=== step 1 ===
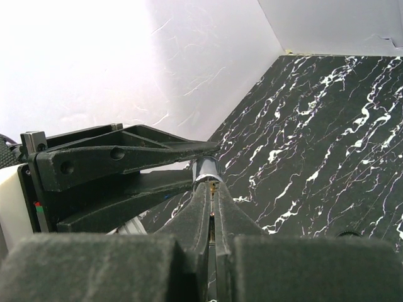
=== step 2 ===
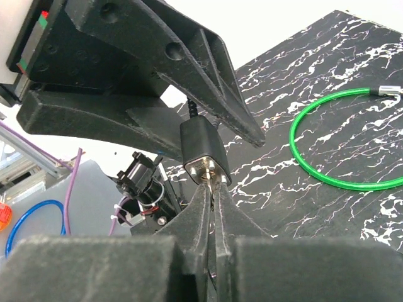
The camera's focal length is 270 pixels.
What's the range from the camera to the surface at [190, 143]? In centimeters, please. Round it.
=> 15 centimetres
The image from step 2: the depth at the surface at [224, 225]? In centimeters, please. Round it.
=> 9 centimetres
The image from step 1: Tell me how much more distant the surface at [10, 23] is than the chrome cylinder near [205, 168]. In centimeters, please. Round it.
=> 41 centimetres
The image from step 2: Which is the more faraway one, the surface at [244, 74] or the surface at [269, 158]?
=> the surface at [244, 74]
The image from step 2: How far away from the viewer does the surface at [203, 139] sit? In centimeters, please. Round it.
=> 15 centimetres
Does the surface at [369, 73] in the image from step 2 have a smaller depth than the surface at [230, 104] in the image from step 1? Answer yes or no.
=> yes
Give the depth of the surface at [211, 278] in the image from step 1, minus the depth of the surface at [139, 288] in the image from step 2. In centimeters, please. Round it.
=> 6 centimetres
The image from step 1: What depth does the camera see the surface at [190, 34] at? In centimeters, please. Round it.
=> 77 centimetres
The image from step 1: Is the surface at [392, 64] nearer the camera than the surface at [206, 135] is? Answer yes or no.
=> yes
